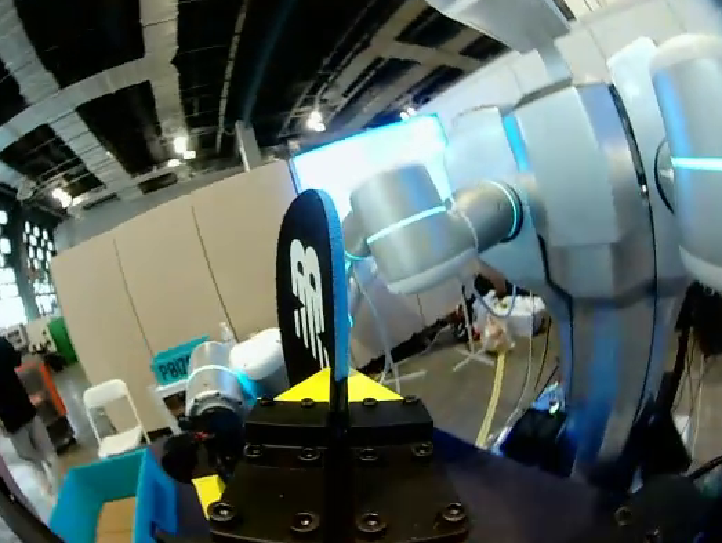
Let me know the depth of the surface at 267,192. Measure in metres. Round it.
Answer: Close to 2.05 metres.
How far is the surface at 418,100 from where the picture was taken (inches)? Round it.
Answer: That's 263 inches.
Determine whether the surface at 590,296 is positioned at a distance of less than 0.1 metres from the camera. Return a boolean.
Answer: False
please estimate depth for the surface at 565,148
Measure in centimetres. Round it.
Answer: Somewhere near 30 centimetres.
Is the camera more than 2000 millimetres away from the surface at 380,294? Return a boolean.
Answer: True
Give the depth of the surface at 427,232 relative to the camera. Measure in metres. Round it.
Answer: It's 0.36 metres away.
